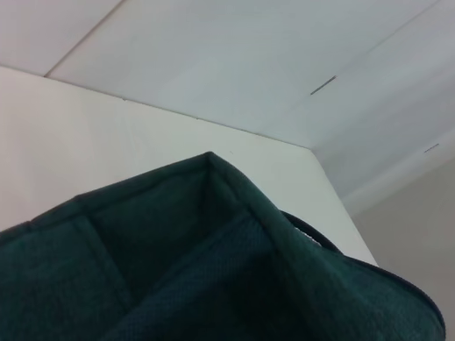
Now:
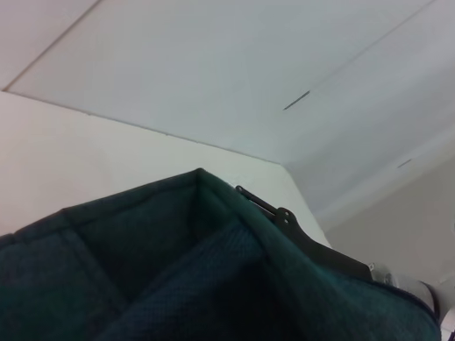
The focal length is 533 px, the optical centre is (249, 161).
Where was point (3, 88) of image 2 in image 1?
[44, 75]
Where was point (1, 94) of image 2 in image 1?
[42, 79]
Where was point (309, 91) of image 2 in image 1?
[336, 76]
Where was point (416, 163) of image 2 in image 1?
[445, 148]
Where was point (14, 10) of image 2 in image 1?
[55, 0]
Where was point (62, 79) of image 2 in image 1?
[99, 65]
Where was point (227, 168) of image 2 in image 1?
[255, 152]
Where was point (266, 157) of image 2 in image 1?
[293, 141]
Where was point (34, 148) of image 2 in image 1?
[73, 131]
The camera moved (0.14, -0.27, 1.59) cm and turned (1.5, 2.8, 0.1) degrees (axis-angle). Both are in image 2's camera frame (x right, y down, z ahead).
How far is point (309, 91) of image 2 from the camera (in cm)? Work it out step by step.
Same point in image 1: (336, 76)
Lens distortion: small
With the camera's turn undone = (336, 76) rotated by (-1.5, -2.8, -0.1) degrees = (309, 91)
Parallax in x = 309 - 309 = 0 px, too small to triangulate
Estimated depth ≈ 72.6 cm
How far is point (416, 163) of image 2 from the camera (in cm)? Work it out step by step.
Same point in image 1: (445, 148)
Lens distortion: small
With the camera's turn undone = (445, 148) rotated by (-1.5, -2.8, -0.1) degrees = (416, 162)
Parallax in y = 162 - 163 = -1 px, too small to triangulate
Estimated depth ≈ 142.9 cm
